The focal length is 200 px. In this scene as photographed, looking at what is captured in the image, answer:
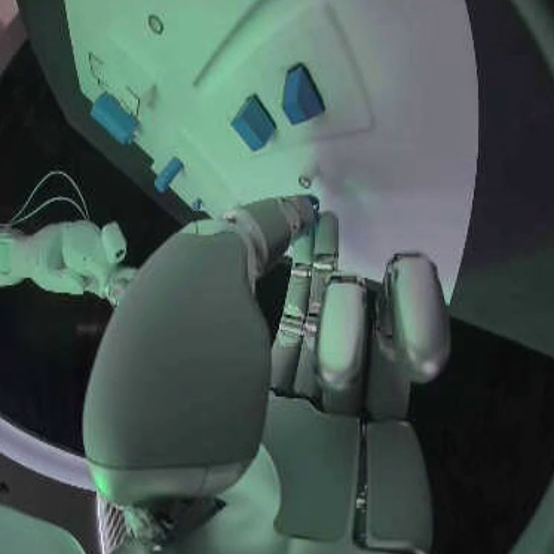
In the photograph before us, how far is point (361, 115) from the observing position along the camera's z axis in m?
0.08

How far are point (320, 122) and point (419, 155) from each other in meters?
0.06

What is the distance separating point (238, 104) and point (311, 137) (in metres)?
0.05

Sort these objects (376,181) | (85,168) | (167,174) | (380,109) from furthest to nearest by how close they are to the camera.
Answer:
1. (85,168)
2. (167,174)
3. (376,181)
4. (380,109)

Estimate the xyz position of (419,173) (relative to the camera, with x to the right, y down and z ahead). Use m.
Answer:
(0.080, -0.045, 0.091)

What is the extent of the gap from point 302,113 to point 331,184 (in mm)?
63

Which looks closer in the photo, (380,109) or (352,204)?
(380,109)

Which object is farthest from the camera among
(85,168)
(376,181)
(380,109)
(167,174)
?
(85,168)

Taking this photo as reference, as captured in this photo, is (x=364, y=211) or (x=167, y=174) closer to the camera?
(x=364, y=211)

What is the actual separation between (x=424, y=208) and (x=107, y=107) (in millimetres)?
328

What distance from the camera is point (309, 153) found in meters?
0.12

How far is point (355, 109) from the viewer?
0.08 meters

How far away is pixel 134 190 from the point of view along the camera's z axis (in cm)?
55.5

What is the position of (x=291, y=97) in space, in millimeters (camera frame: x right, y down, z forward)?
(8, -65, 78)

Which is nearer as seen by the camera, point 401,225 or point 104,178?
point 401,225

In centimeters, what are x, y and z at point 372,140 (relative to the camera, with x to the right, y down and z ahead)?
(5.2, -5.8, 9.4)

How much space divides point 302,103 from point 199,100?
0.320 ft

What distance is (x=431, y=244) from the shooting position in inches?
4.93

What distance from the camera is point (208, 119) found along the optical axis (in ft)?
0.46

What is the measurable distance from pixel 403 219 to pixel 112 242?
36.8cm

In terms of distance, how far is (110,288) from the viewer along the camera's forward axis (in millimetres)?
259

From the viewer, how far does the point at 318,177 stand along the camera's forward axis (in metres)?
0.14

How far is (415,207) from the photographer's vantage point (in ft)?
0.36
